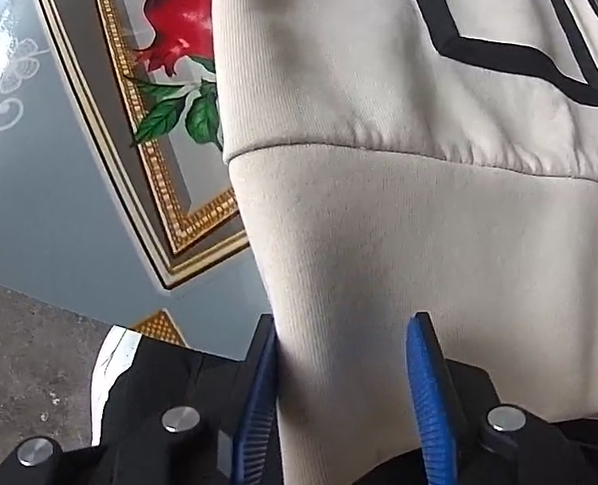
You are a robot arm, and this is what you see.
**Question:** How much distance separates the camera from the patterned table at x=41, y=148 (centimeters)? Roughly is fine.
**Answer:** 12 cm or so.

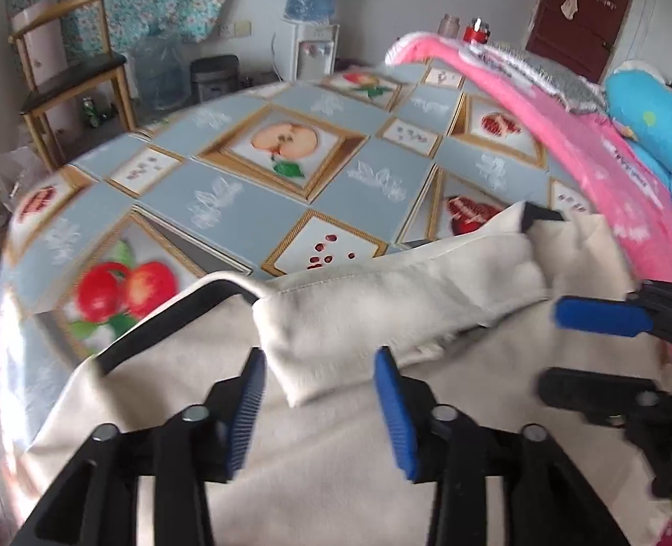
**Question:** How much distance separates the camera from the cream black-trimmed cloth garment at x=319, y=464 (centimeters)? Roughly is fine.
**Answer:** 13 cm or so.

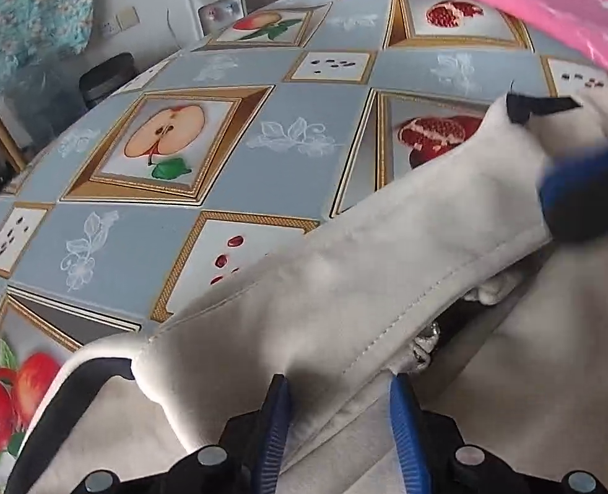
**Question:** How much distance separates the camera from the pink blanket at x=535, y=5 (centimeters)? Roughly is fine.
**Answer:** 32 cm or so.

